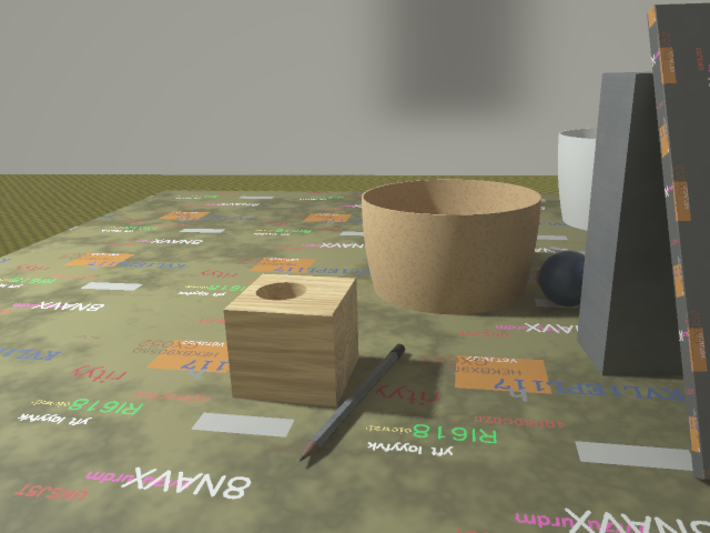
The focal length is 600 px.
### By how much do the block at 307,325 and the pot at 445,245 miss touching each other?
8.0 centimeters

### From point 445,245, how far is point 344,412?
16.1 centimeters

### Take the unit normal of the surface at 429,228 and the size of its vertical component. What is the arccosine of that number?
89°

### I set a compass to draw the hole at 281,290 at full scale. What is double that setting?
3.0 centimeters

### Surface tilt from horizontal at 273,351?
90°

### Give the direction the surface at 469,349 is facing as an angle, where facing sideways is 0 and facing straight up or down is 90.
90°

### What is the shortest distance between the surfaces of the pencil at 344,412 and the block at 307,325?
0.5 centimeters

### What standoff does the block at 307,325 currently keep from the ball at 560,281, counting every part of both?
15.9 centimeters

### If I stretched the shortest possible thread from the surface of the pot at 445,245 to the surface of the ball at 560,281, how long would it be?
0.8 centimeters

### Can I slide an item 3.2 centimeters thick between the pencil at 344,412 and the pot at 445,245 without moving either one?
yes

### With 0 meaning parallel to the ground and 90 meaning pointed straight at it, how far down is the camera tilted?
18°

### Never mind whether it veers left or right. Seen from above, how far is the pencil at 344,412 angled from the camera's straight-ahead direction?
26°

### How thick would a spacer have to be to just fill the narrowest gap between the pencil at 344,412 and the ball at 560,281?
13.2 centimeters

